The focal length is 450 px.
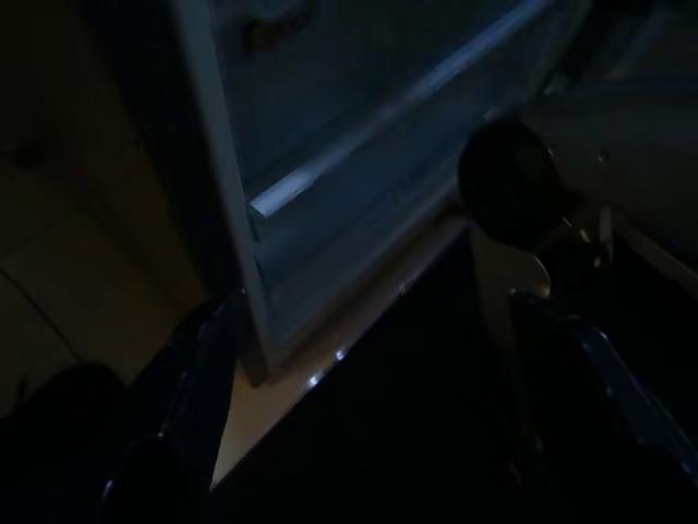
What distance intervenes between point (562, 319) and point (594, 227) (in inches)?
8.89

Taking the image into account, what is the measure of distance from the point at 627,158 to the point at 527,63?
0.394m

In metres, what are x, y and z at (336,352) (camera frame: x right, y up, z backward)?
(-0.024, -0.115, -0.554)

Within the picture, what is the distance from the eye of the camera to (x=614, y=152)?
0.236 metres

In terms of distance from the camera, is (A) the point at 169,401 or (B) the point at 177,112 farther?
(B) the point at 177,112

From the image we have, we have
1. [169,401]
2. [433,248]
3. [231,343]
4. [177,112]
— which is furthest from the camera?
[433,248]

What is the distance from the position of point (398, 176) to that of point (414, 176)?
0.037 metres

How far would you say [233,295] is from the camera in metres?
0.102

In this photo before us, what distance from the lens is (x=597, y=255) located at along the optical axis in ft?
0.953

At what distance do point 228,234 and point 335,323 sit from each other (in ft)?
1.134

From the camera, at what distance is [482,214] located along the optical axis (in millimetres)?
330

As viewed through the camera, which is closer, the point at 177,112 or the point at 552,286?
the point at 177,112

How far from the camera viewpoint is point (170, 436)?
0.064m

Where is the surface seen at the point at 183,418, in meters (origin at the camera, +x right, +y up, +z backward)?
(-0.027, -0.025, -0.069)

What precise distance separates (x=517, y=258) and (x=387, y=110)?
0.150 m

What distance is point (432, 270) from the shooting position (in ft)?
2.066

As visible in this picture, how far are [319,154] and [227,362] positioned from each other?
24.1 centimetres

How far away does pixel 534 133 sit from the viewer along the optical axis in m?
0.276

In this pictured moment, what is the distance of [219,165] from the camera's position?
0.197 m

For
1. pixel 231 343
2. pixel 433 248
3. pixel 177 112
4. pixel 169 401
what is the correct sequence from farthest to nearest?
pixel 433 248 > pixel 177 112 > pixel 231 343 > pixel 169 401

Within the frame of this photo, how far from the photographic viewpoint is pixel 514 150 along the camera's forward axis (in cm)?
28.6

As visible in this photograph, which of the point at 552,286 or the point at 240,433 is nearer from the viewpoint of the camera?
the point at 552,286

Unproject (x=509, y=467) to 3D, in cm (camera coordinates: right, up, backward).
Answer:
(17.1, -23.0, -49.1)
